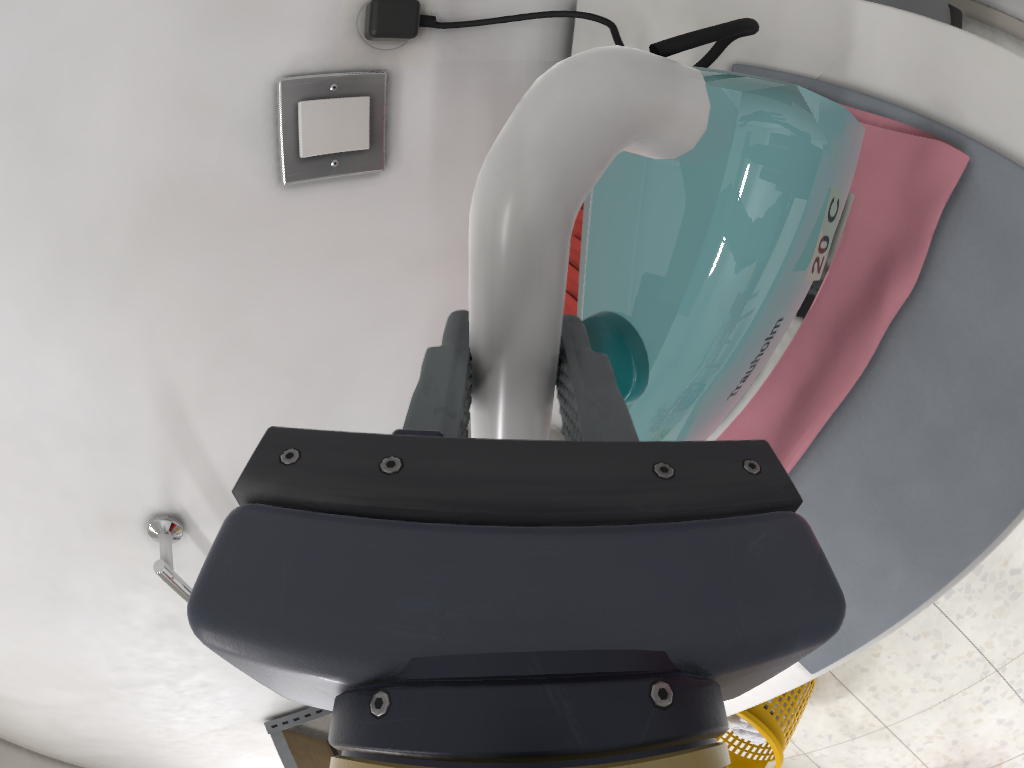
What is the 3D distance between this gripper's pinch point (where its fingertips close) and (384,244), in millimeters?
241

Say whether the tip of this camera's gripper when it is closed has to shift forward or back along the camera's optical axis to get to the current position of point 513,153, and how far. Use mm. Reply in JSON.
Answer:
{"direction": "back", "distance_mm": 73}

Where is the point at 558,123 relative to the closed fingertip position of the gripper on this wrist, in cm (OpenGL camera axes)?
(1.0, 4.3, 7.7)

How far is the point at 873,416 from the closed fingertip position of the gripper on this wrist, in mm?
236

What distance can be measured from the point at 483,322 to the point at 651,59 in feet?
0.306

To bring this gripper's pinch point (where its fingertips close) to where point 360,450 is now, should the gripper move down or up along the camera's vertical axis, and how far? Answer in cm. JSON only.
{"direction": "down", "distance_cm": 3.2}

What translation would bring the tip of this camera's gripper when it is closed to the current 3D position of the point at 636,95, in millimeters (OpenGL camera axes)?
(31, 55, 77)

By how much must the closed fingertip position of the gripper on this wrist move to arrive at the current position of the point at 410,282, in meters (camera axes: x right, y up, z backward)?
(-0.099, 0.078, -0.220)

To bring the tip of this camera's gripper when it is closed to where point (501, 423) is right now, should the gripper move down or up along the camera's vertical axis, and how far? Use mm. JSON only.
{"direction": "down", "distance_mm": 33}

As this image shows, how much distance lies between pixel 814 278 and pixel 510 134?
125 mm

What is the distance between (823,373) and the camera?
0.211 m

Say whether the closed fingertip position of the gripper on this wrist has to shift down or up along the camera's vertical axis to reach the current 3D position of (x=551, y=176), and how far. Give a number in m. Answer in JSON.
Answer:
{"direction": "up", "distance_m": 0.030}

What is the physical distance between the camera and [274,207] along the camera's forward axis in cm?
26.9

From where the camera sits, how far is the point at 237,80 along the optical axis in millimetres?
193

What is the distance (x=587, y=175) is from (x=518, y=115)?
0.94 inches

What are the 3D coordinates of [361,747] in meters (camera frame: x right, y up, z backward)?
(-0.018, -0.042, -0.032)

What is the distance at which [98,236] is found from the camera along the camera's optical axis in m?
0.184

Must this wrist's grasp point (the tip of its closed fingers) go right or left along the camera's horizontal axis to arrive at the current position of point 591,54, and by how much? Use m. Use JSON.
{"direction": "right", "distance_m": 0.020}

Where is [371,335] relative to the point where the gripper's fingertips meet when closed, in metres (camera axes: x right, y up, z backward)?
(-0.140, 0.028, -0.227)

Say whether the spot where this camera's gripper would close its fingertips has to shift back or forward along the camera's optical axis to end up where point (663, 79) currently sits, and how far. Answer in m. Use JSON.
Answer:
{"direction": "back", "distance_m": 0.075}
